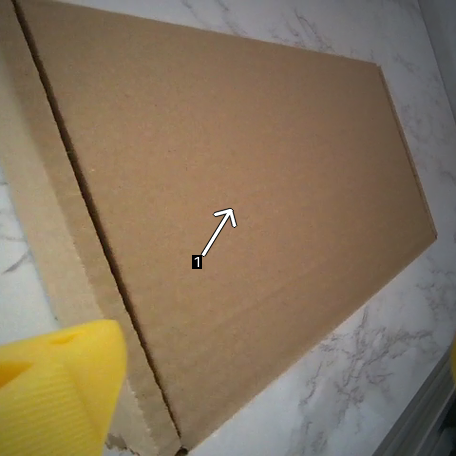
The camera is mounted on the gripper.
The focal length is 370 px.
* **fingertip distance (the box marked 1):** 83 mm
